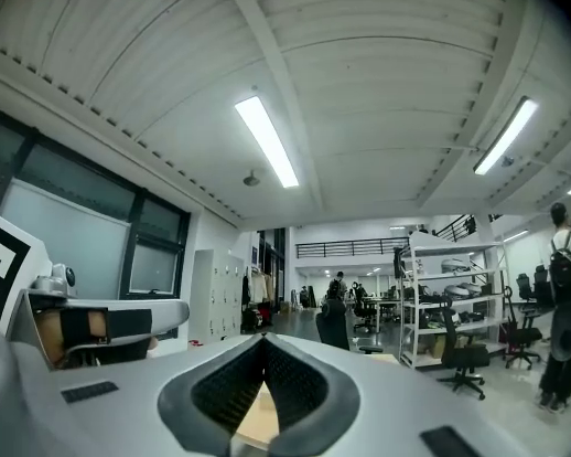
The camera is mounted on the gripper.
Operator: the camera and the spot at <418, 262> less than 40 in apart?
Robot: No.
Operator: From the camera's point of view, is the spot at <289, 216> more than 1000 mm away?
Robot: Yes.
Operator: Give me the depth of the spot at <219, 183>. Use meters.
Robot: It's 2.480 m away.
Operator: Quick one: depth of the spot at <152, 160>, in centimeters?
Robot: Maybe 170.9 cm.
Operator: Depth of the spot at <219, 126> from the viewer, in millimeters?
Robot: The depth is 1559 mm.
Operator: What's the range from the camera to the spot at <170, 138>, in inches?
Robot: Looks like 61.9 in.
